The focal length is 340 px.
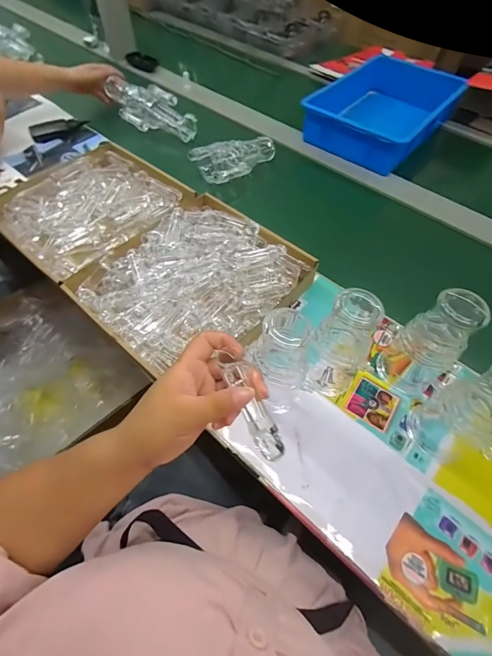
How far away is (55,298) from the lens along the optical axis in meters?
0.742

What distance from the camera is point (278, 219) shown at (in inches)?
39.28

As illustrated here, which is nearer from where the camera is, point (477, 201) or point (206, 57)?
point (477, 201)

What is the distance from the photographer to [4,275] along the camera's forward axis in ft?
2.724

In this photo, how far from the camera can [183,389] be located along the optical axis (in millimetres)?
267

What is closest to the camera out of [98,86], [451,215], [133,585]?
[133,585]

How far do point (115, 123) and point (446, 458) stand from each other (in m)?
1.072

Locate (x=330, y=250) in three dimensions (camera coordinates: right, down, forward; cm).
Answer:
(25.1, -23.0, 100.9)

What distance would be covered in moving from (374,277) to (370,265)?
0.037 meters

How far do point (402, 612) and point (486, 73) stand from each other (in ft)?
4.051

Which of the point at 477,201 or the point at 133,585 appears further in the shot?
the point at 477,201

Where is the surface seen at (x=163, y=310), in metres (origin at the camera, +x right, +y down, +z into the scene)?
(-0.121, -0.026, 0.498)

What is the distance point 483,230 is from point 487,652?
30.01 inches

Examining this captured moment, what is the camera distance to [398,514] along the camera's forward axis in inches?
16.39

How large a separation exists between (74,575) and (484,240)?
939 mm

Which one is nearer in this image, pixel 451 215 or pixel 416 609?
pixel 416 609

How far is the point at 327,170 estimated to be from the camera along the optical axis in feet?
2.965

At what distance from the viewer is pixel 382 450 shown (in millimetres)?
455

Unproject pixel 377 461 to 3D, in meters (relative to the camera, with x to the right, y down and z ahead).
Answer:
(0.174, 0.177, 0.449)

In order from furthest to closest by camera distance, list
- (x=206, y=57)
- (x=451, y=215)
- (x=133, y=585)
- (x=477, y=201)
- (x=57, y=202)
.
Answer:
(x=206, y=57), (x=477, y=201), (x=451, y=215), (x=57, y=202), (x=133, y=585)

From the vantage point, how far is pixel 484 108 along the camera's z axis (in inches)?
37.63

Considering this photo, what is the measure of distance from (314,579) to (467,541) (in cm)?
18.9

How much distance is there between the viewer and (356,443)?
1.516 ft
